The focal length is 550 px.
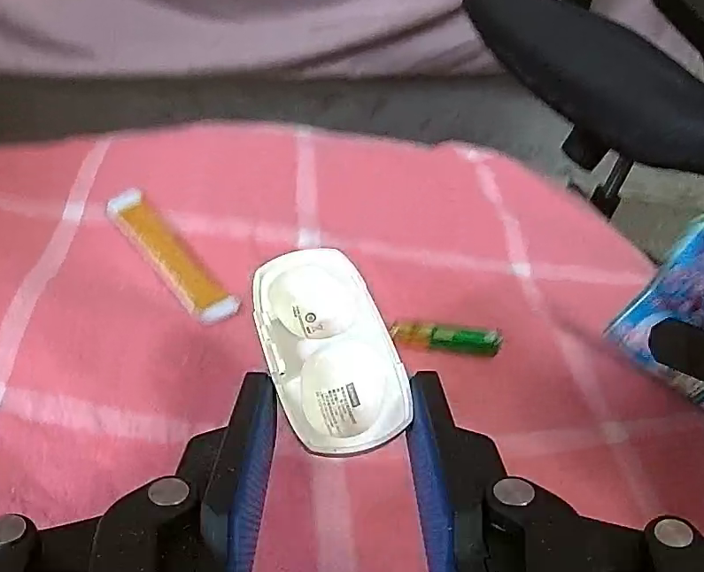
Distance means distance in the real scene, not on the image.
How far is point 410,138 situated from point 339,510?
1.101m

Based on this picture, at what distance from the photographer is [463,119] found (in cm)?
114.2

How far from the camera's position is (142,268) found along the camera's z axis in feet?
0.658

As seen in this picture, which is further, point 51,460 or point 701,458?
point 701,458

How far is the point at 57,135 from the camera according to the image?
1.004 m

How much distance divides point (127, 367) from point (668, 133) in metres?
0.503

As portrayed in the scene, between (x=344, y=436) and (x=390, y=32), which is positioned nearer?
(x=344, y=436)

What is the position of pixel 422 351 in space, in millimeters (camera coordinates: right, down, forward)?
(27, 25, 203)

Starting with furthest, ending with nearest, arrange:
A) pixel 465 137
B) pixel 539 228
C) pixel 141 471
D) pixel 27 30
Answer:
pixel 465 137 > pixel 27 30 > pixel 539 228 > pixel 141 471

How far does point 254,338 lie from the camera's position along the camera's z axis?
0.189 meters

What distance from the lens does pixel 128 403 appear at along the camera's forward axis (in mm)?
152

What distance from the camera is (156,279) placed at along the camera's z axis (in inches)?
7.81

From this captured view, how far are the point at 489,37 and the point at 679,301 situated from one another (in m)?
0.586

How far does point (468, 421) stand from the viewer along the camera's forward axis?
179 millimetres

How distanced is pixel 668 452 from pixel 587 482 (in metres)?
0.043

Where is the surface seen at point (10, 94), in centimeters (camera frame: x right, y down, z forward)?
(-70.8, -38.8, 91.1)

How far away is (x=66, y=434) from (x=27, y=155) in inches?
6.52

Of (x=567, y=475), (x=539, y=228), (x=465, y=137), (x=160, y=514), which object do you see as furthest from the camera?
(x=465, y=137)

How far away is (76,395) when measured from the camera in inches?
5.84

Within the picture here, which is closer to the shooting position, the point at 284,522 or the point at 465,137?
the point at 284,522

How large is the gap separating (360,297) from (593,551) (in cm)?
8.0

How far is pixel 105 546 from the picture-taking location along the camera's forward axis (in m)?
0.063

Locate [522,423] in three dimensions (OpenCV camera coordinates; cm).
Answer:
(5.9, 4.9, 18.0)
